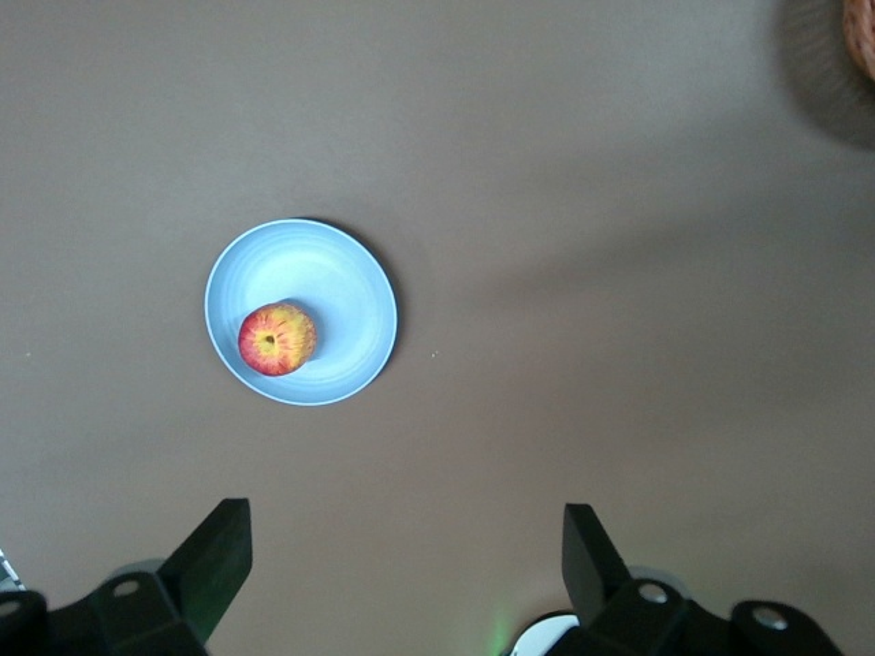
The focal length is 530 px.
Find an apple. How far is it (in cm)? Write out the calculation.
Pixel: (278, 335)
Endpoints: (249, 365), (303, 311)
Size in the image = sqrt((303 - 249)**2 + (365 - 311)**2) = 76 px
Real size ~ 7.5 cm
Distance from the camera = focal length * real size / size in the image = 530 * 7.5 / 76 = 52.3 cm
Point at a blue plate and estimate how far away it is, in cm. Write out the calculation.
Pixel: (305, 263)
Endpoints: (232, 243), (370, 381)
Size in the image = sqrt((370 - 232)**2 + (381 - 243)**2) = 195 px
Real size ~ 19.9 cm
Distance from the camera = focal length * real size / size in the image = 530 * 19.9 / 195 = 54.1 cm
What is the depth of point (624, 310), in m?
0.564
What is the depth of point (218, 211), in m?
0.541
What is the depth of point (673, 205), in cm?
53.2
